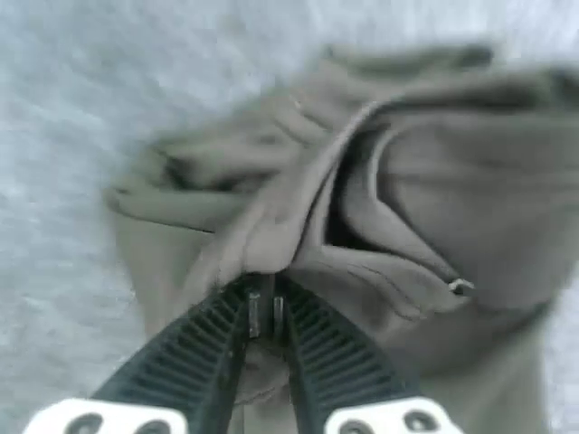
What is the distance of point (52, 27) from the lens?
123mm

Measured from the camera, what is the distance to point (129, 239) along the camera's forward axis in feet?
0.463

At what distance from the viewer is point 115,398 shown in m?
0.079

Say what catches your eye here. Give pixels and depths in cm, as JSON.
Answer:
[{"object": "olive shirt", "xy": [434, 208], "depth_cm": 13.1}]

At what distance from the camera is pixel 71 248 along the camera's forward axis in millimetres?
147

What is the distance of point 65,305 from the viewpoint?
154mm

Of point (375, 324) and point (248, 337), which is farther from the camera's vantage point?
point (375, 324)

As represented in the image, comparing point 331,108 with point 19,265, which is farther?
point 19,265

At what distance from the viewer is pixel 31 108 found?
0.130 meters

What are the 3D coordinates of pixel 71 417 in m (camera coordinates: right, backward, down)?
(-0.039, -0.070, 0.034)

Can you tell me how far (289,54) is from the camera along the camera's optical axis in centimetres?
12.9

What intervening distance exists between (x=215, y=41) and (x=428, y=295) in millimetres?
110

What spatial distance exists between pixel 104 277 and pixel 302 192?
0.272 feet

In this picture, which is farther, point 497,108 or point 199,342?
point 497,108

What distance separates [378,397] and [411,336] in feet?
0.242

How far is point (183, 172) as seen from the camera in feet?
0.434

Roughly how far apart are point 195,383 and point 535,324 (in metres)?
0.128

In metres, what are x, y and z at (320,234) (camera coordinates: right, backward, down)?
(0.007, -0.134, 0.006)
